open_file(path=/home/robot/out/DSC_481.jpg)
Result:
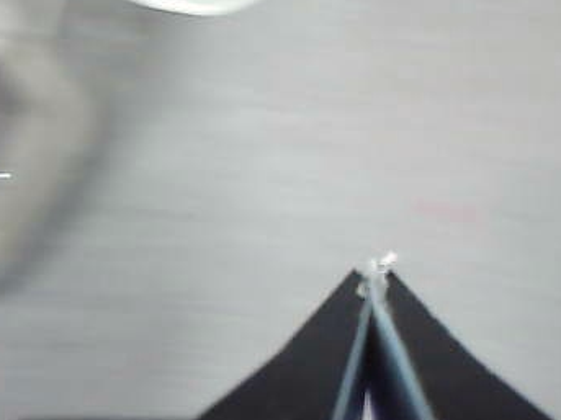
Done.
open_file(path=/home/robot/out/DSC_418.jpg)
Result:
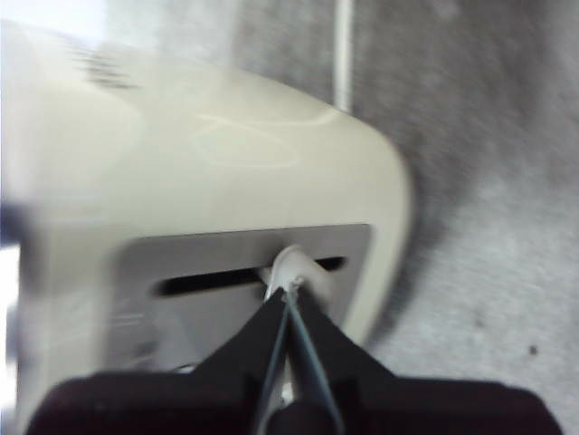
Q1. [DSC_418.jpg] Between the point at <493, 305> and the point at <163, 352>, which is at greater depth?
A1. The point at <493, 305>, I'd say.

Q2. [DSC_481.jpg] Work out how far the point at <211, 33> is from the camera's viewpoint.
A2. The point at <211, 33> sits about 49.4 centimetres away.

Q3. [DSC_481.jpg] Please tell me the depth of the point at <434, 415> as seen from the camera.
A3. About 8.3 centimetres.

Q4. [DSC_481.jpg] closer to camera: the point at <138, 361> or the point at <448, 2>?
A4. That would be the point at <138, 361>.

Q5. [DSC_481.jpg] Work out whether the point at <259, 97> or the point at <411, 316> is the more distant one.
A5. Probably the point at <259, 97>.

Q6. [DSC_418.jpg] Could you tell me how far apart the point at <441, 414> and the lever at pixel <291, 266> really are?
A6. Just about 8.5 centimetres.

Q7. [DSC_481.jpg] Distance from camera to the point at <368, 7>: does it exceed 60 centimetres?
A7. no

